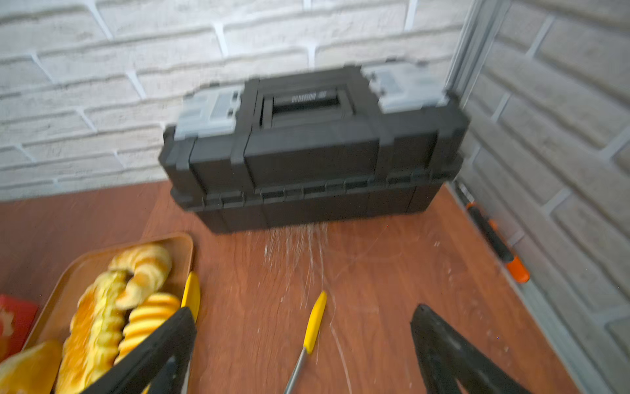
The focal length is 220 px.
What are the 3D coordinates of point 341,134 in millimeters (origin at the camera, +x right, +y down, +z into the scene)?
(44, -67, 267)

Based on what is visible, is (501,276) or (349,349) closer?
(349,349)

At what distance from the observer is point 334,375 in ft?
0.86

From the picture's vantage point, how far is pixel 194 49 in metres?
0.37

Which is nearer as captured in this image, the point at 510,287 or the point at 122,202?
the point at 510,287

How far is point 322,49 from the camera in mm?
385

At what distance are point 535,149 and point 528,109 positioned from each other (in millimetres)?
55

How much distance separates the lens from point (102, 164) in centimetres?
50.9

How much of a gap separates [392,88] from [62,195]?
738 millimetres

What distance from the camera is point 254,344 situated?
0.29 meters

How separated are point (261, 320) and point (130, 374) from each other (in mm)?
271

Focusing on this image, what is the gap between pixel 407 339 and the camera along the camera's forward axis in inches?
10.93

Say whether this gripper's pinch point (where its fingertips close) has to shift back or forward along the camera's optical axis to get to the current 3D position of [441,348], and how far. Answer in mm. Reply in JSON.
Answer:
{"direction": "back", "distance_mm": 19}

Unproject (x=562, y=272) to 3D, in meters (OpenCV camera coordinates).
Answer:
(0.355, 0.101, 0.303)

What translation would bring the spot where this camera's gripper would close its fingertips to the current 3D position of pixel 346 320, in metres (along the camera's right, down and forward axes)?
(0.054, 0.109, 0.201)

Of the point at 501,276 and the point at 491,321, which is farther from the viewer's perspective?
the point at 501,276

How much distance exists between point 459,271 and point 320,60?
1.285ft

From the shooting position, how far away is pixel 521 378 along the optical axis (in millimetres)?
249

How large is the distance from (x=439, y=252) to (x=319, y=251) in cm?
18.6

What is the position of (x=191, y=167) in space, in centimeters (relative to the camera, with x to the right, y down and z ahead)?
(-14.2, -3.0, 27.7)

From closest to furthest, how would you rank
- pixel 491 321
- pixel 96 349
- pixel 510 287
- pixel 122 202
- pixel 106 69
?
pixel 96 349 → pixel 491 321 → pixel 510 287 → pixel 106 69 → pixel 122 202

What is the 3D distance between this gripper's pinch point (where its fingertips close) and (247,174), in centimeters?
21.7

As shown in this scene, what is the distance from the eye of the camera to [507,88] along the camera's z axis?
34.8 centimetres

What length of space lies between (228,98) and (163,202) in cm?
27.6

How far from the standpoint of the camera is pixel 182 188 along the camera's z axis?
30.3 cm

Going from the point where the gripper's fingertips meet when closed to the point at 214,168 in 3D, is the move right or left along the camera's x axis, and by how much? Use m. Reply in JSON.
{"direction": "left", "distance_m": 0.115}

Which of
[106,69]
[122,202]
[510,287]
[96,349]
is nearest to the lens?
[96,349]
